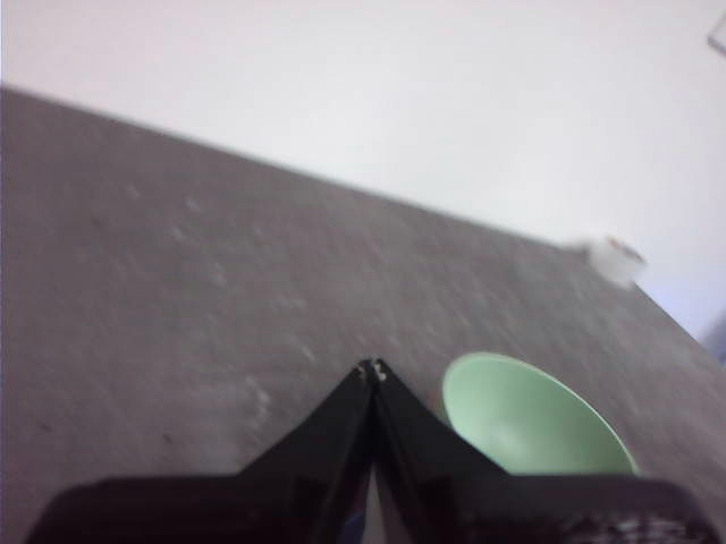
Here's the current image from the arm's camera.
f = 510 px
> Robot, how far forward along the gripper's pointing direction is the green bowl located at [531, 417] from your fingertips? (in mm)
About 247mm.
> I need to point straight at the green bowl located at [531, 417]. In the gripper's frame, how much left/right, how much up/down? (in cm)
Right by 13.3cm / down by 19.3cm.
